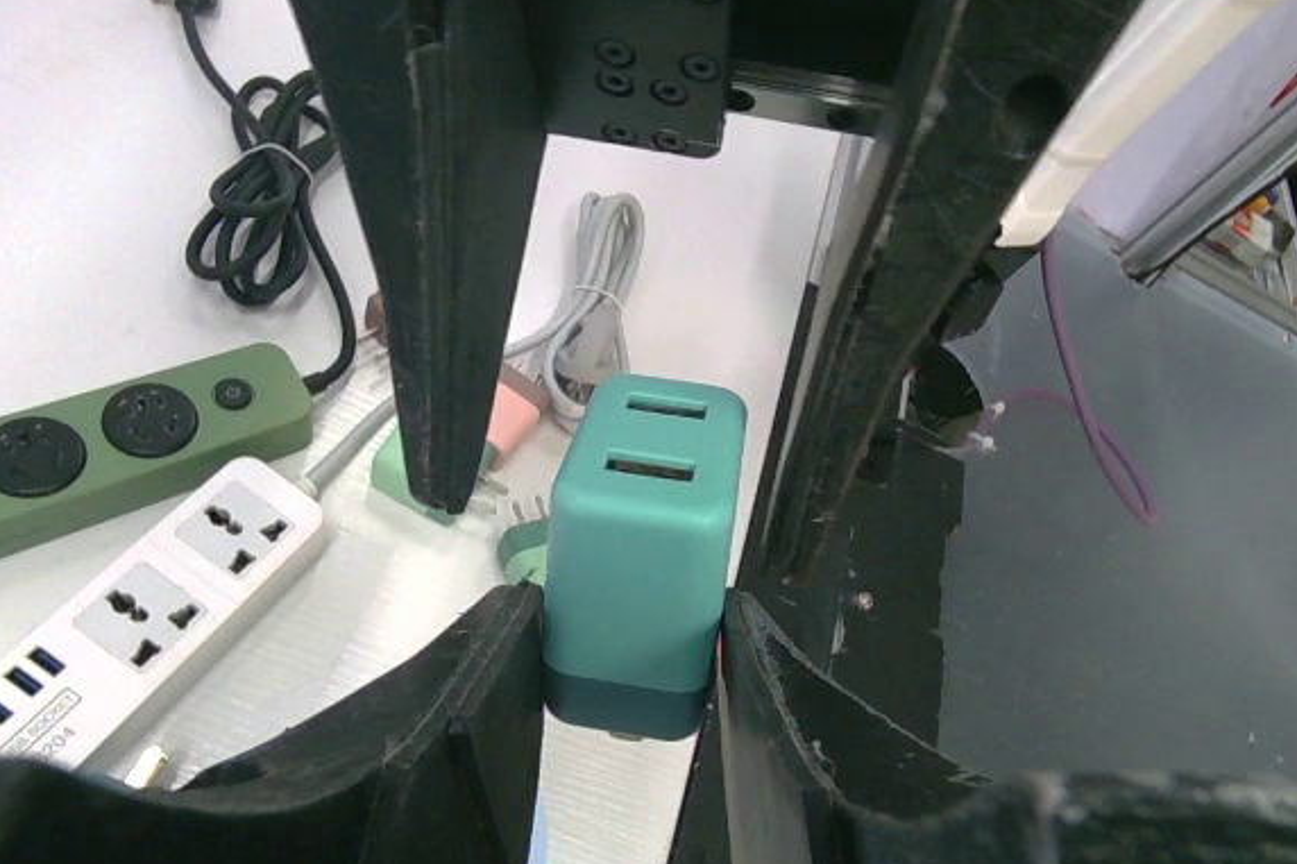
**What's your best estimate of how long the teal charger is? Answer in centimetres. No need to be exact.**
approx. 6 centimeters

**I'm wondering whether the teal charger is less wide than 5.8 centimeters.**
yes

